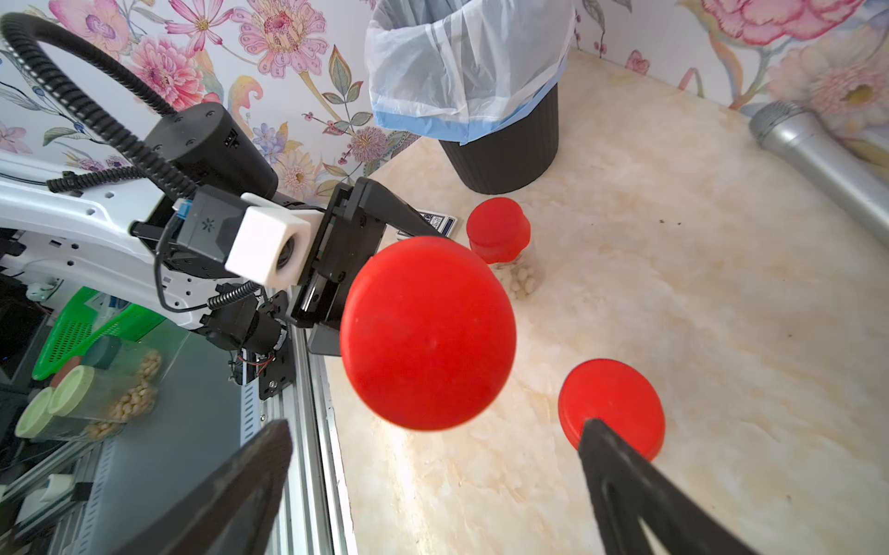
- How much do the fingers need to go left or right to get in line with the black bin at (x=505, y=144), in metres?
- Right 0.098 m.
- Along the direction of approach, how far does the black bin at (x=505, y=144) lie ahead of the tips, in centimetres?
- Approximately 40.6 cm.
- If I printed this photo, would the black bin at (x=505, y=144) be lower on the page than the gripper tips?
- No.
